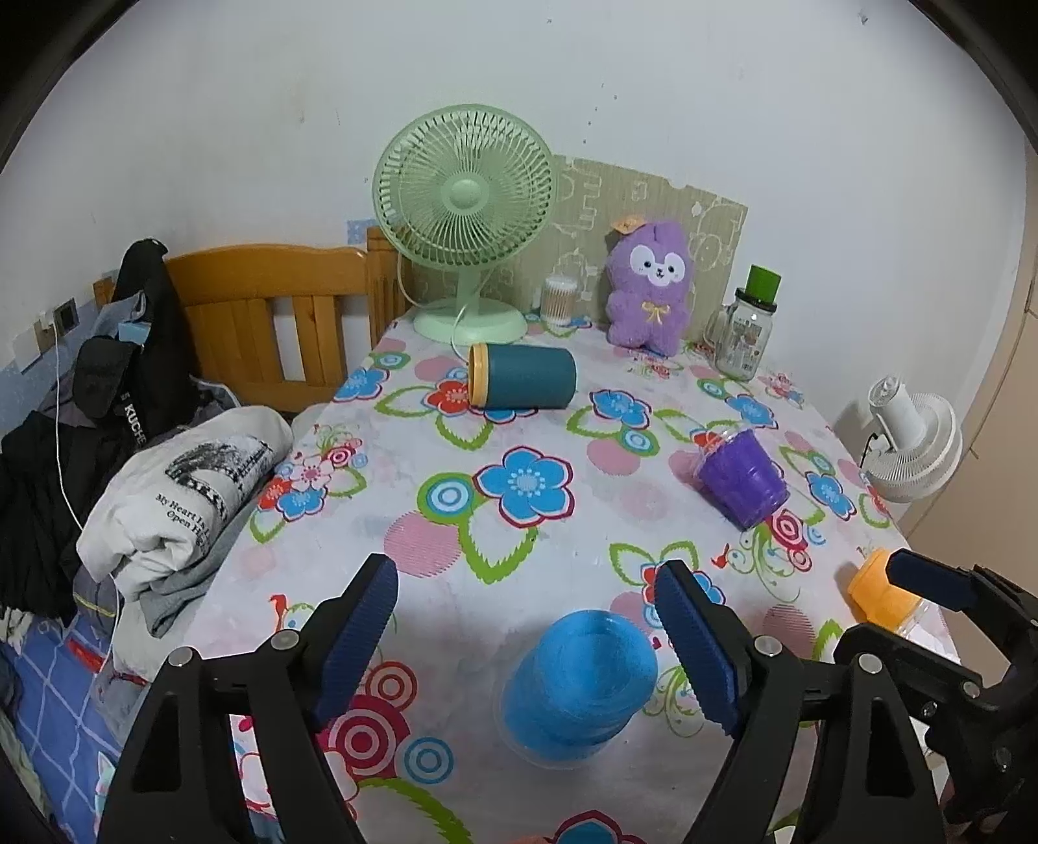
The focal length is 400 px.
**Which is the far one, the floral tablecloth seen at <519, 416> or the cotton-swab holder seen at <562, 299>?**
The cotton-swab holder.

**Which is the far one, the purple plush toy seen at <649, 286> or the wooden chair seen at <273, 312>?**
The wooden chair.

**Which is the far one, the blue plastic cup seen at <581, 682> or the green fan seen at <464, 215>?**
The green fan.

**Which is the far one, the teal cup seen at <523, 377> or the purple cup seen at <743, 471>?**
The teal cup.

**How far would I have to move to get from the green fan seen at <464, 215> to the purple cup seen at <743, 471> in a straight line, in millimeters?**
About 390 mm.

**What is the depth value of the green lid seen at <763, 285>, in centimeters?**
About 48.4 cm.

